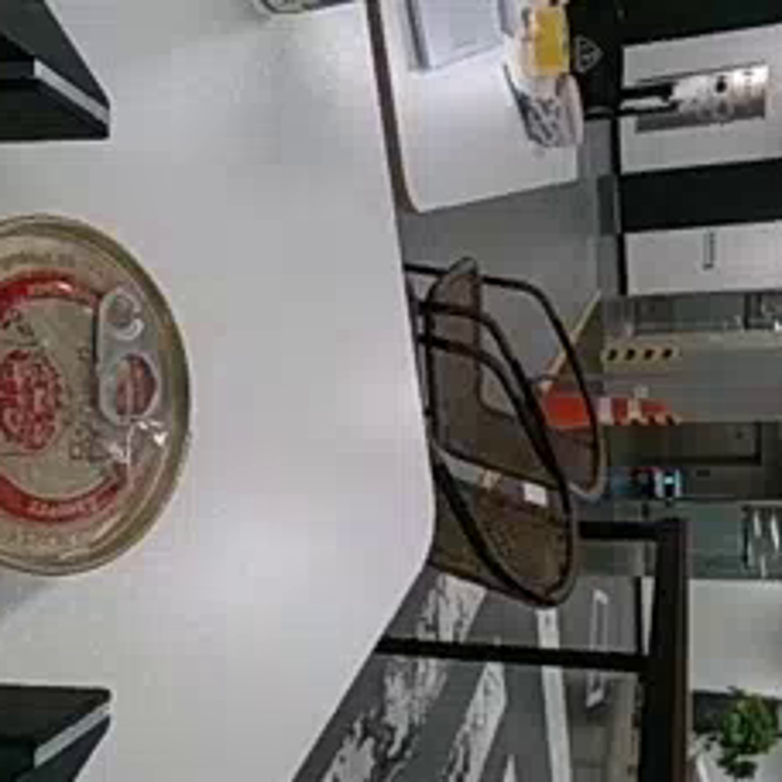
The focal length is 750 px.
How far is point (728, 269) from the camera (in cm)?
800.7
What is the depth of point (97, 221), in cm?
20.8
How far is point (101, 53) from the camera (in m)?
0.210
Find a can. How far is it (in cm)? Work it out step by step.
Position in the image: (18, 392)
Edges: (18, 221), (18, 567)
Apparent span = 567 − 221 = 346 px
Actual span ≈ 6.9 cm
Depth = focal length × actual span / apparent span = 750 × 6.9 / 346 = 15.0 cm
